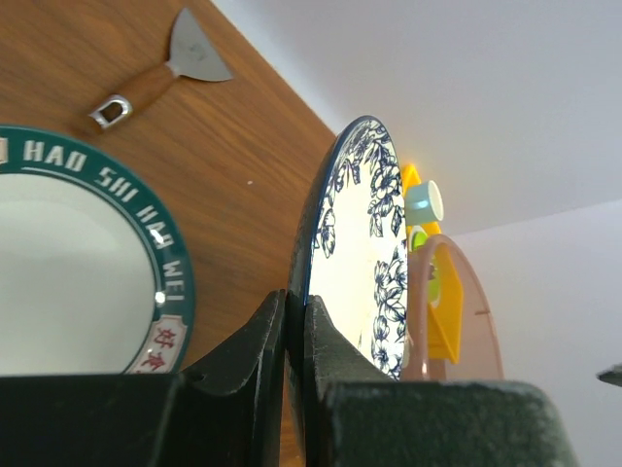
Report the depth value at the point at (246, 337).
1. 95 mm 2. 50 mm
1. 95 mm
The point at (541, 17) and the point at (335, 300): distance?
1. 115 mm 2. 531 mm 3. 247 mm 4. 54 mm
2. 531 mm
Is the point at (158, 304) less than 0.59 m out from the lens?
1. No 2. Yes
2. Yes
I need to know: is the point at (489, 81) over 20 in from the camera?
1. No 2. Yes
2. Yes
